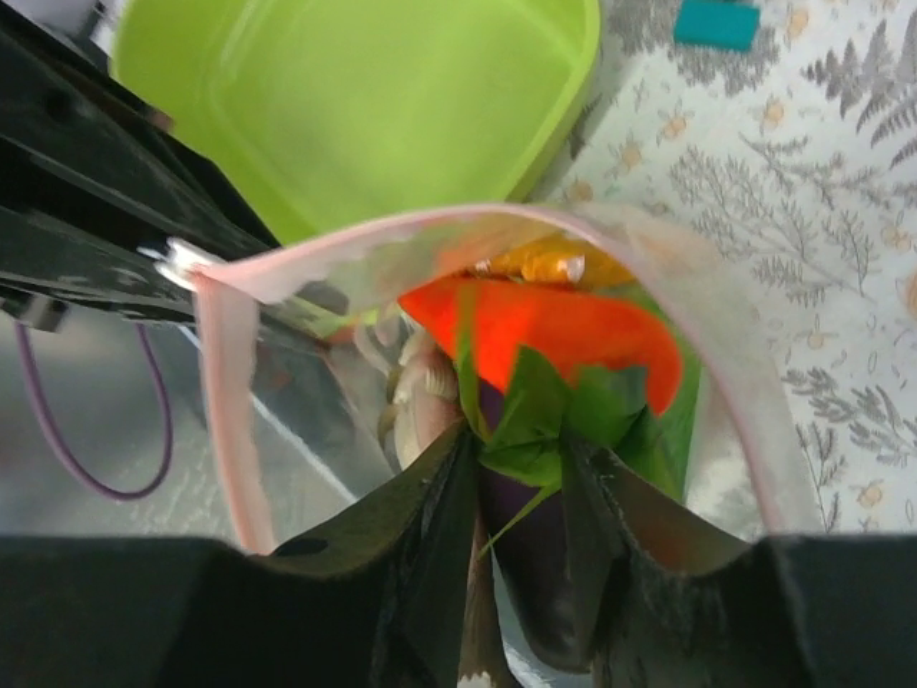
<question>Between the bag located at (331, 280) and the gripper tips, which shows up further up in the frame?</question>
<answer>the bag located at (331, 280)</answer>
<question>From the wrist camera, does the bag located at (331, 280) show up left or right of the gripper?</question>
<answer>left</answer>
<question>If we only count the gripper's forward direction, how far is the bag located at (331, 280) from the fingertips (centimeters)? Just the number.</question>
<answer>3.3</answer>
